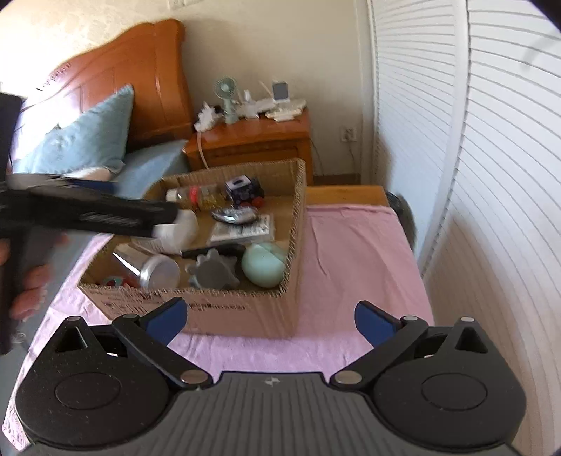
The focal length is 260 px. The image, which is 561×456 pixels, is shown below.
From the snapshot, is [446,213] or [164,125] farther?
[164,125]

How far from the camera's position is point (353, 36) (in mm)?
851

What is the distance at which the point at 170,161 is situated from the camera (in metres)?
0.875

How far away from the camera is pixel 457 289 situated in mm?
436

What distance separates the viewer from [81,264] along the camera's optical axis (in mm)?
393

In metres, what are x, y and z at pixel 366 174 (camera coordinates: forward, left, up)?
(1.301, -0.504, 0.350)

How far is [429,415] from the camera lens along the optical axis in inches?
1.49

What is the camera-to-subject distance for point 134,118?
995mm

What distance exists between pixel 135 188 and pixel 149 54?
658mm

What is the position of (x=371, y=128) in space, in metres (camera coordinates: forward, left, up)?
(1.125, -0.484, 0.542)

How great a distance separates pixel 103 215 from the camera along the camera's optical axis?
0.383 ft

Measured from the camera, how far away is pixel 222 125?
39.90 inches

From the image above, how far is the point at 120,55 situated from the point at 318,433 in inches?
55.63

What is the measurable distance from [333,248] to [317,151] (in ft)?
3.464

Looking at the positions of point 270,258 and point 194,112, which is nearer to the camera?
point 270,258

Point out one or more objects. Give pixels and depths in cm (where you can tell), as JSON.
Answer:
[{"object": "flat clear case", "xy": [245, 229]}, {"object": "pink cloth", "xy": [351, 252], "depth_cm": 31.5}]

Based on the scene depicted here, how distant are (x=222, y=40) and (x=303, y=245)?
3.619ft

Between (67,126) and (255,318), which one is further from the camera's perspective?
(67,126)
